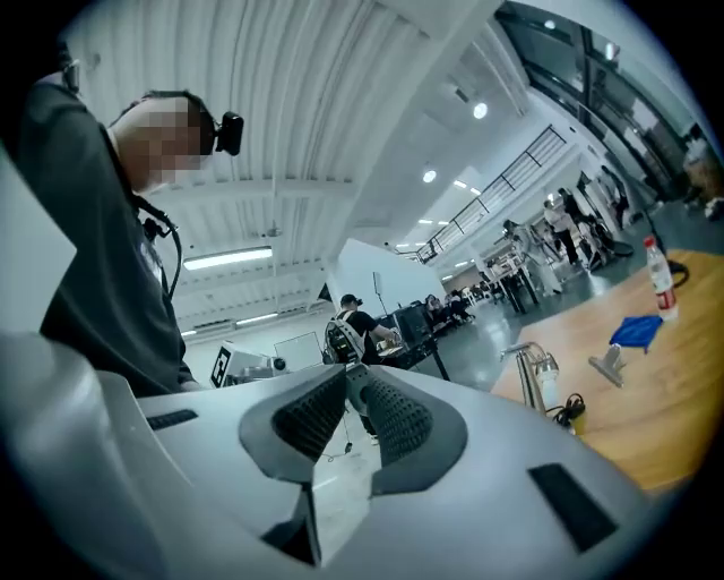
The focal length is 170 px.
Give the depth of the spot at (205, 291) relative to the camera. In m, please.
roughly 2.53 meters
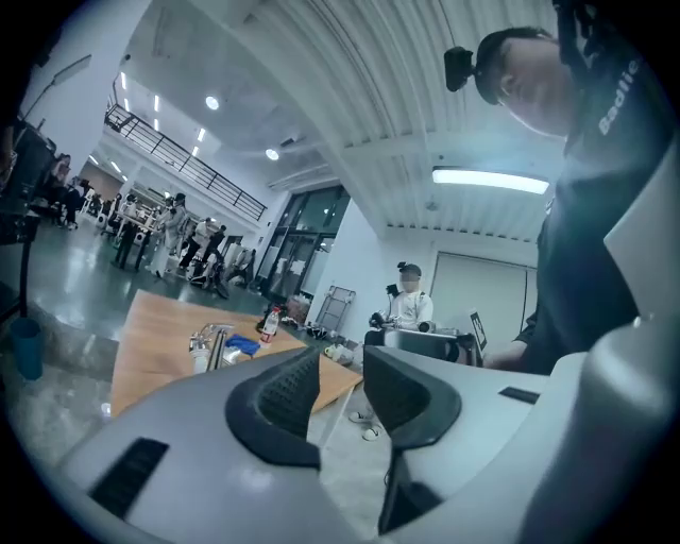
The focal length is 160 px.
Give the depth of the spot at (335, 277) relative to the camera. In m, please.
roughly 3.60 meters
